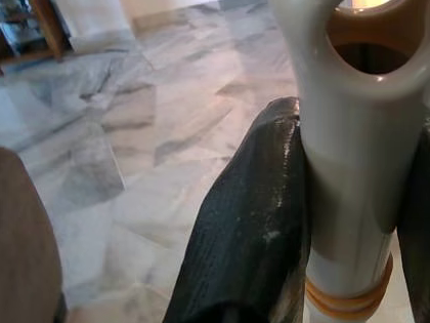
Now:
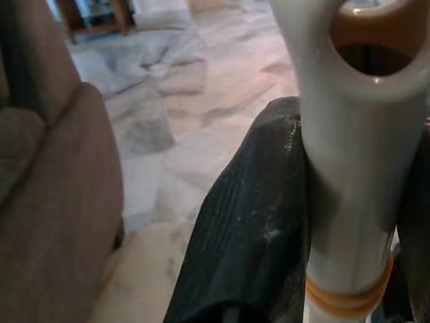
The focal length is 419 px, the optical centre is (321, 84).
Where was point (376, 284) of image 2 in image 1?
on the gripper
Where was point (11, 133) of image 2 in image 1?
out of view
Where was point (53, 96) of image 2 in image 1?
out of view
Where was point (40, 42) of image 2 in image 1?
out of view
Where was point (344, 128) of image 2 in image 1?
on the gripper
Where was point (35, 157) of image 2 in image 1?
out of view
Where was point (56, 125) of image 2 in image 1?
out of view
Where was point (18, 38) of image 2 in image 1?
out of view
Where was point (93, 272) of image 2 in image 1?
out of view
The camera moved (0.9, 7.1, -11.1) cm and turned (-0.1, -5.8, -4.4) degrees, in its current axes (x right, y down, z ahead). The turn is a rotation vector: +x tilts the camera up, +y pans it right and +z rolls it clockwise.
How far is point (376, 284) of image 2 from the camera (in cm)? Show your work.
Match in image 1: it moves with the camera, so can't triangulate
Estimated depth ≈ 10.0 cm
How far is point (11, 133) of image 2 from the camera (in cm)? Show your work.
Match in image 1: out of view, so can't triangulate
Estimated depth ≈ 74.0 cm
